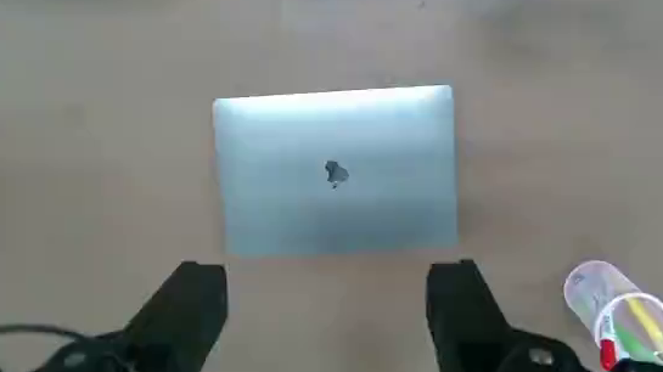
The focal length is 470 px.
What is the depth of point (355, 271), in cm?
63.1
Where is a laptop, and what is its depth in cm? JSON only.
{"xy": [330, 172], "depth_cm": 60.7}
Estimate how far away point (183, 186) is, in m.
0.620
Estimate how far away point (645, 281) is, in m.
0.636
